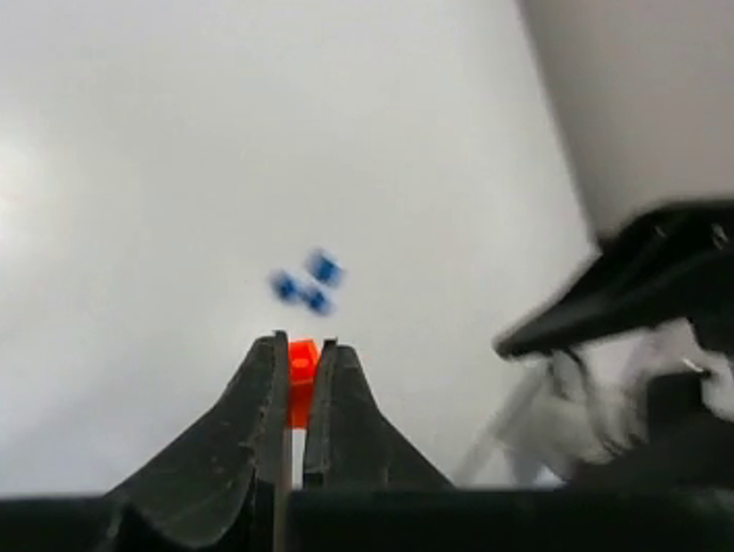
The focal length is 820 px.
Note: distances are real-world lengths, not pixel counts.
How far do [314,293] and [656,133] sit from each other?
1.857ft

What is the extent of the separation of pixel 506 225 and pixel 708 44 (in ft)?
1.079

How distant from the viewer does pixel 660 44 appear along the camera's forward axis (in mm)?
885

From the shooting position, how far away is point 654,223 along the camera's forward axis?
11.72 inches

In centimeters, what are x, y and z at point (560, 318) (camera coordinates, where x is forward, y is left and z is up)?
(28.7, -6.8, -1.5)

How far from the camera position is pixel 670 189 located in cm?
94.3

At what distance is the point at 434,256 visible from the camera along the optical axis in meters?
0.643

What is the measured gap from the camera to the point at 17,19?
0.391 metres

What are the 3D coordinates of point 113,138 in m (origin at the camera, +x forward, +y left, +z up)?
(0.425, 0.135, 0.073)

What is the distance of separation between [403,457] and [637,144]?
922mm

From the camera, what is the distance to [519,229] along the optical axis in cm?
75.6

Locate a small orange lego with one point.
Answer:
(301, 370)

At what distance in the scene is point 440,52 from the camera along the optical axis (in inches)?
27.36

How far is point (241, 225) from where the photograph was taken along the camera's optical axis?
0.489 metres

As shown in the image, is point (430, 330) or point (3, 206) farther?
point (430, 330)

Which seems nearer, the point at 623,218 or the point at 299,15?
the point at 299,15

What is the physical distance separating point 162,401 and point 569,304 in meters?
0.232

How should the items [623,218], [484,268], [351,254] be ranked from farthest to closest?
[623,218], [484,268], [351,254]
